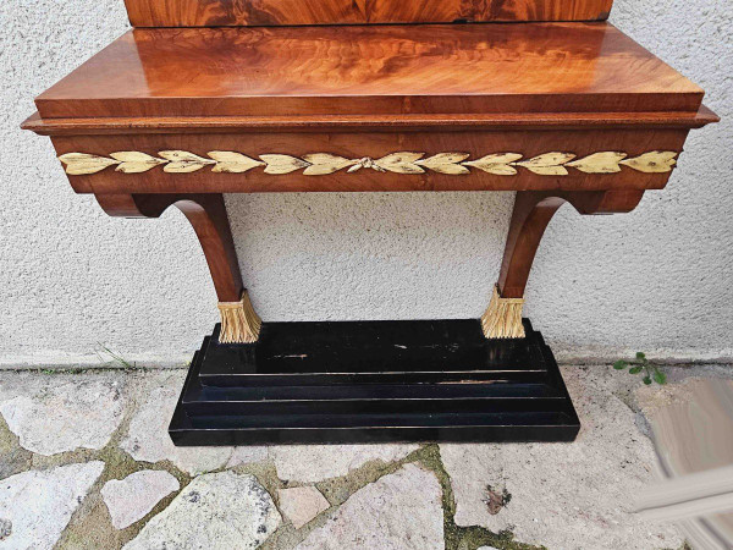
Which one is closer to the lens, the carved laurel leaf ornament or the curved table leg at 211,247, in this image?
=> The carved laurel leaf ornament
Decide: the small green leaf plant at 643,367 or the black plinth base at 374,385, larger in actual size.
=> The black plinth base
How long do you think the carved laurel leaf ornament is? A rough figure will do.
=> 0.72 meters
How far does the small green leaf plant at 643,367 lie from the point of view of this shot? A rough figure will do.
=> 1.39 meters
